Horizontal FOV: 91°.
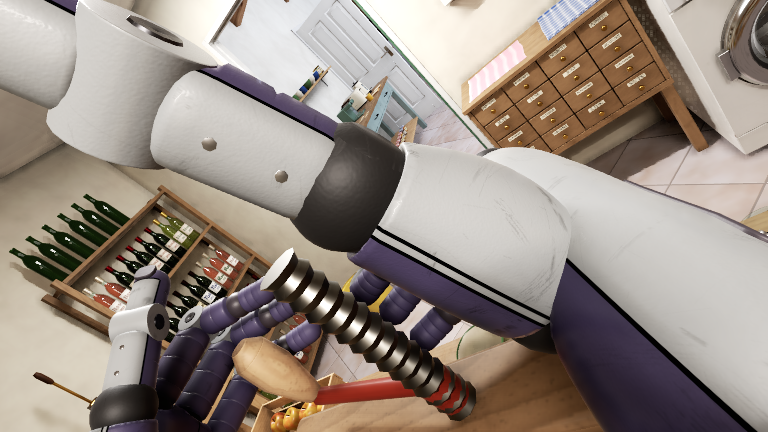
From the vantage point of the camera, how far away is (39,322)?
210.0cm

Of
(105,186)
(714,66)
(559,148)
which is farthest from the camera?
(105,186)

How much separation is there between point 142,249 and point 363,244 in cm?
313.1

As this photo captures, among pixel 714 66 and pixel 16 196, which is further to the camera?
pixel 16 196

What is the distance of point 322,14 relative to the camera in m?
4.761

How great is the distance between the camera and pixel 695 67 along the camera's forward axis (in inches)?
55.98

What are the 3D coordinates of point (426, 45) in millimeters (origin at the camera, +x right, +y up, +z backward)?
(223, 896, -2011)

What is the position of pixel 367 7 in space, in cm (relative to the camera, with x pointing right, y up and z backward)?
(-8.4, 105.6, -193.8)

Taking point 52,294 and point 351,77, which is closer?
point 52,294

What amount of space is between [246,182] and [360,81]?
214.67 inches

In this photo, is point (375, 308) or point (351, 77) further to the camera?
point (351, 77)

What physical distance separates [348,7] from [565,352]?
208.69 inches

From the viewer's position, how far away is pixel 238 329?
9.51 inches

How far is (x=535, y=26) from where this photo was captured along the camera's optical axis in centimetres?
181.8

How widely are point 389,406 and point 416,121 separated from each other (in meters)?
4.904

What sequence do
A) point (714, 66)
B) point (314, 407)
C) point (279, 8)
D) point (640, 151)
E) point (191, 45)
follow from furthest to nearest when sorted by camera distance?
point (279, 8) → point (640, 151) → point (714, 66) → point (314, 407) → point (191, 45)

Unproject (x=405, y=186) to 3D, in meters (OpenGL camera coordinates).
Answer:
(0.004, 0.005, -0.065)

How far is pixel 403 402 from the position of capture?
0.704ft

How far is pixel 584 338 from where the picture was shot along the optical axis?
0.203 feet

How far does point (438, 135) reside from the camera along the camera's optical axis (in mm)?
4546

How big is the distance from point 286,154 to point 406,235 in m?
0.024

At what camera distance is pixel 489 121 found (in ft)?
5.923

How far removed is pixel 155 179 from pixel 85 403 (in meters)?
1.516
